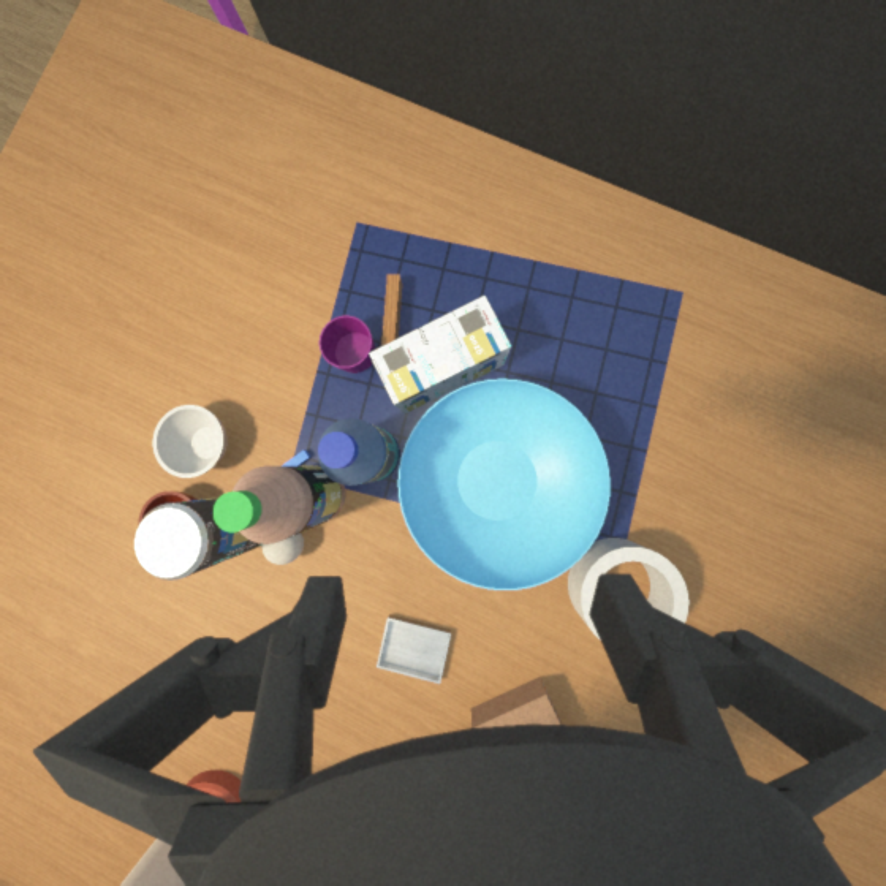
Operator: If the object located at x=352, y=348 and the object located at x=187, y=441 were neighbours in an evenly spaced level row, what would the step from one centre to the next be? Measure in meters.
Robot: 0.207m
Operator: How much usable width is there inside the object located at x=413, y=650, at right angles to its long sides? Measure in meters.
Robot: 0.050m
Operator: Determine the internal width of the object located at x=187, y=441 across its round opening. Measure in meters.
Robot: 0.073m
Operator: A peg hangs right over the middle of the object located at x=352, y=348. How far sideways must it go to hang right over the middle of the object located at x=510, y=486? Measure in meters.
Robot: 0.224m
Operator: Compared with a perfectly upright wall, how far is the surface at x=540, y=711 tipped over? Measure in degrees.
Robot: 90°
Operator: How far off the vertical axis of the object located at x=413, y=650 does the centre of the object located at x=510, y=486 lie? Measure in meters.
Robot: 0.209m
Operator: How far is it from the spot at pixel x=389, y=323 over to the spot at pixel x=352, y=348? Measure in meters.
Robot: 0.057m
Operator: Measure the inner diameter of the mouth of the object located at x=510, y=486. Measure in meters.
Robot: 0.204m
